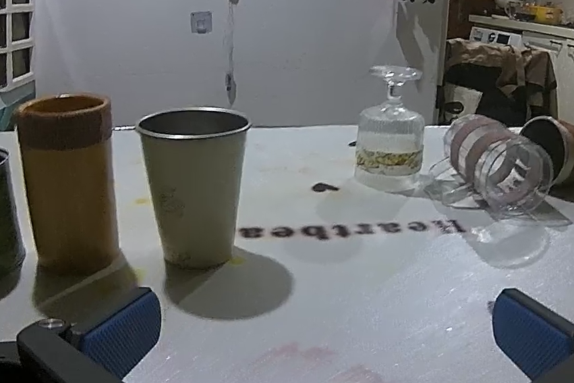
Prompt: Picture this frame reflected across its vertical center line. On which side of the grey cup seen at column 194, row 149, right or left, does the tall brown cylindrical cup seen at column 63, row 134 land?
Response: Right.

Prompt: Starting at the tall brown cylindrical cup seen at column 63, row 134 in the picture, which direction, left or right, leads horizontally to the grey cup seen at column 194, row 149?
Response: Right.

